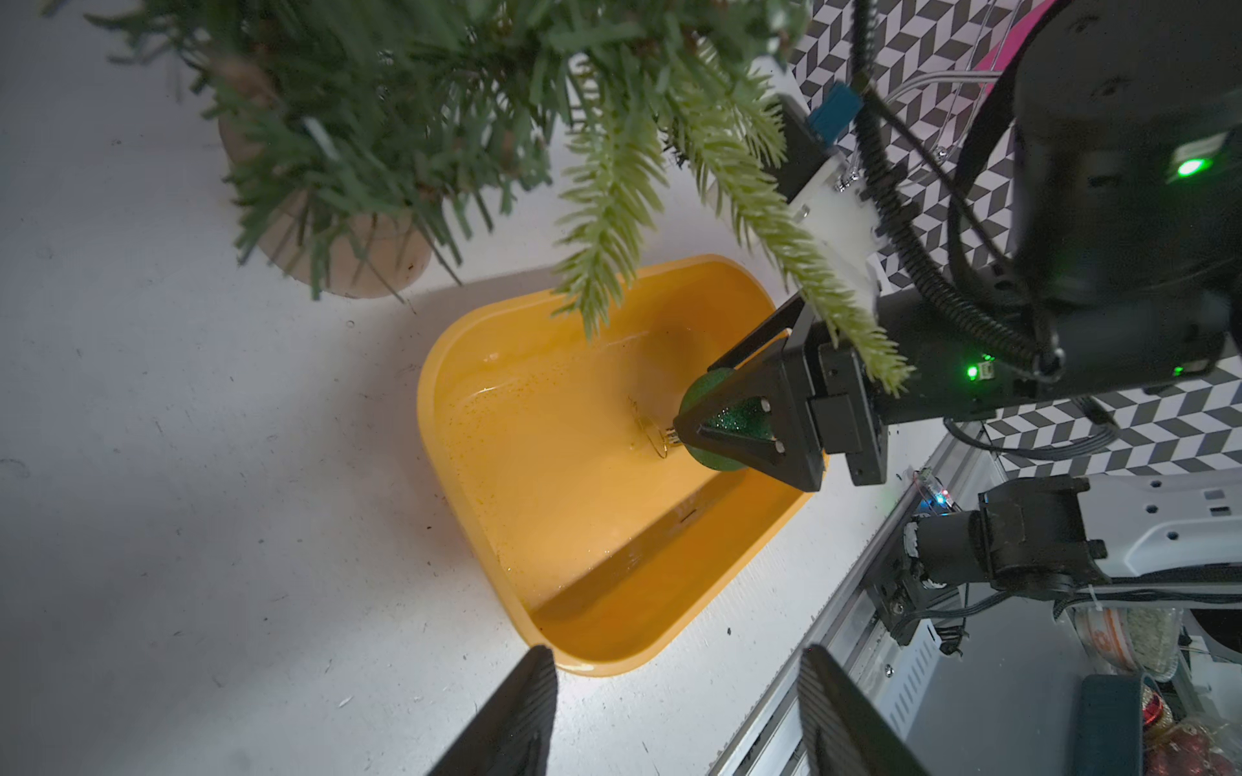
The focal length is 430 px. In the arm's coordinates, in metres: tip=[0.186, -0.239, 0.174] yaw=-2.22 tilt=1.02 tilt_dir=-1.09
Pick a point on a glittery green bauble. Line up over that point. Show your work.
Glittery green bauble: pixel (732, 422)
Going straight down, the gripper lands at: (467, 627)
Error right in the picture ~ 0.094 m
Error up in the picture ~ 0.089 m
Picture right, in the arm's axes = (cos(yaw), sin(yaw)) = (cos(-2.22), sin(-2.22)) = (-0.605, -0.797)
Picture up, in the arm's axes = (-sin(yaw), cos(yaw)) = (0.797, -0.605)
Move = error right * picture right + error up * picture up = 0.094 * (-0.605, -0.797) + 0.089 * (0.797, -0.605) = (0.014, -0.129) m
Goal = tip + move = (0.186, -0.239) + (0.014, -0.129) = (0.200, -0.368) m
Length of the move = sqrt(0.014**2 + (-0.129)**2) = 0.130 m
Lined up before moving (within 0.02 m)? 0.130 >= 0.02, so no
